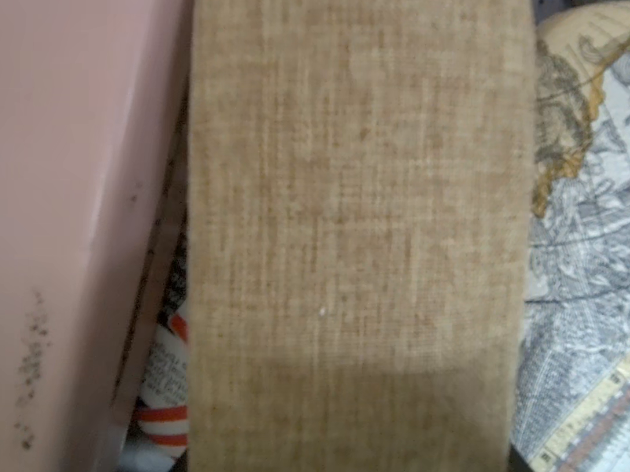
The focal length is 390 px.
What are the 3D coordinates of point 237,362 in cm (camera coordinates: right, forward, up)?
(-1.2, 6.2, -1.8)

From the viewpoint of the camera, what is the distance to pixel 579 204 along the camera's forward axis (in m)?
0.084

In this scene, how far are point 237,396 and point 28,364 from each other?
4.4 cm

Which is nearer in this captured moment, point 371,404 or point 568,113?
point 371,404

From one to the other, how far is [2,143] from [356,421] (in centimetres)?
7.3

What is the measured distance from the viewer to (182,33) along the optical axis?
0.069m

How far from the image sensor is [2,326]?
0.253ft

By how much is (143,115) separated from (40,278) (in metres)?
0.033

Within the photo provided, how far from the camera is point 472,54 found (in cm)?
5.8

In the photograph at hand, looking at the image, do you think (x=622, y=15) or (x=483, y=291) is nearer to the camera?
(x=483, y=291)

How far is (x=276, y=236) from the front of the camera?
0.060 m

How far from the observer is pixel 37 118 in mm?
68

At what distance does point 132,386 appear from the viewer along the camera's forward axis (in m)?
0.102

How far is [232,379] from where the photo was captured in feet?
0.205

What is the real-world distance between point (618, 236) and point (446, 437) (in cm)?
6.0

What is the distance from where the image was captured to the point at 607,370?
0.285ft

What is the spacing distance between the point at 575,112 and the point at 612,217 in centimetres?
2.4

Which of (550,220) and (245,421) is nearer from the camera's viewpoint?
(245,421)

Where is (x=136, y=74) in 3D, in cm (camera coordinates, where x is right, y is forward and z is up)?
(-2.9, 6.6, 2.5)

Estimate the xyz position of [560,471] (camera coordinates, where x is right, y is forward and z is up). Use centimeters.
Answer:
(6.0, 9.2, -5.4)

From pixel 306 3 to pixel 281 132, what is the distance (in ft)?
0.060
